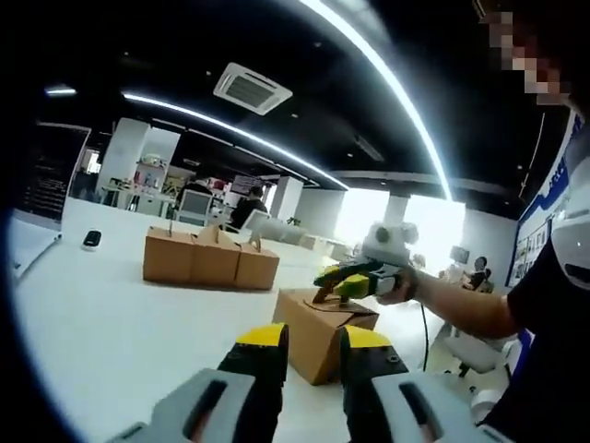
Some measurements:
(1) need distance the picked paper box seen at (x=318, y=332) to the spot at pixel (x=389, y=161)
1) 264 centimeters
2) 403 centimeters
Solution: 2) 403 centimeters
(2) How much distance separates the camera from the spot at pixel (x=397, y=240)?
1) 29 centimeters
2) 54 centimeters
Solution: 1) 29 centimeters
(3) Determine the distance from the spot at pixel (x=395, y=269) to the spot at pixel (x=397, y=240).
1) 5 centimeters
2) 3 centimeters
Solution: 1) 5 centimeters
(4) Quick one: depth of the picked paper box seen at (x=318, y=332)?
1) 18 centimeters
2) 8 centimeters
3) 40 centimeters
4) 4 centimeters
Solution: 1) 18 centimeters
(5) Estimate how far from the lens the spot at pixel (x=227, y=261) is.
1) 158 centimeters
2) 97 centimeters
3) 36 centimeters
4) 59 centimeters
Solution: 3) 36 centimeters
